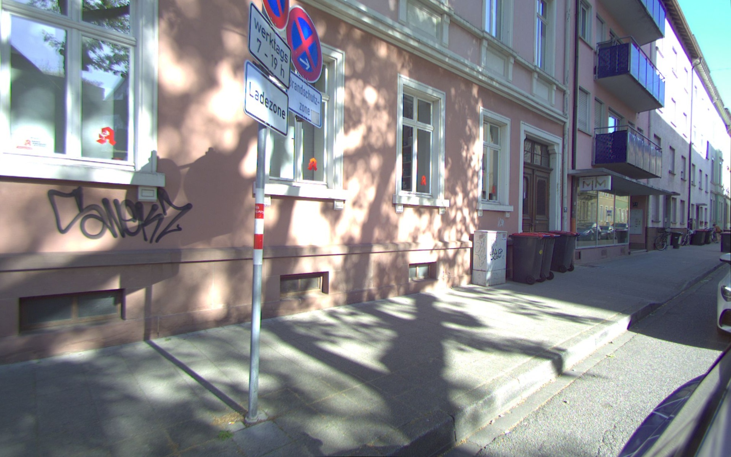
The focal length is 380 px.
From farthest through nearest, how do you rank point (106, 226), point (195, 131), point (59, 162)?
point (195, 131) → point (106, 226) → point (59, 162)

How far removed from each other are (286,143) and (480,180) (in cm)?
440

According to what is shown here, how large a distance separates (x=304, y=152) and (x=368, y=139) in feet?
3.31

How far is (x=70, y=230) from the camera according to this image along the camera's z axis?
3.48 meters

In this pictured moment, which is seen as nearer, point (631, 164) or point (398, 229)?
point (398, 229)

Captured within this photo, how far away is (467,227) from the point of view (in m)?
7.74

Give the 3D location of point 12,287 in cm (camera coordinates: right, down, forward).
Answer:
(-293, 51, 318)

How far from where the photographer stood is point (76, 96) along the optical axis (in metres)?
4.00

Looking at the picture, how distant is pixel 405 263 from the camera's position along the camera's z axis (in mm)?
6445

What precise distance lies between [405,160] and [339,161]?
2.57m

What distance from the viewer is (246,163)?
15.2 ft

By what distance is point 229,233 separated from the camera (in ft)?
14.7

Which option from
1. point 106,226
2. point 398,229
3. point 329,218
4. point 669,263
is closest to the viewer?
point 106,226

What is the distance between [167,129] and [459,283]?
5.63 meters

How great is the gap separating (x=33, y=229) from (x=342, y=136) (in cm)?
368

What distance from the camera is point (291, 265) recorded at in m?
4.94

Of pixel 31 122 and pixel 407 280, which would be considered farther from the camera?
pixel 407 280

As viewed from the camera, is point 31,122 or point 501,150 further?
point 501,150

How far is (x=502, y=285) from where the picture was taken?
7534mm

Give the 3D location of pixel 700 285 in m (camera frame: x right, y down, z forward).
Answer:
(8.40, 1.45, 9.34)

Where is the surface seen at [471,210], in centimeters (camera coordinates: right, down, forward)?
(231, -27, 782)

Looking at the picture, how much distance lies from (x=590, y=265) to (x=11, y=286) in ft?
41.4

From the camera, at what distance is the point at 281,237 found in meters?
4.94
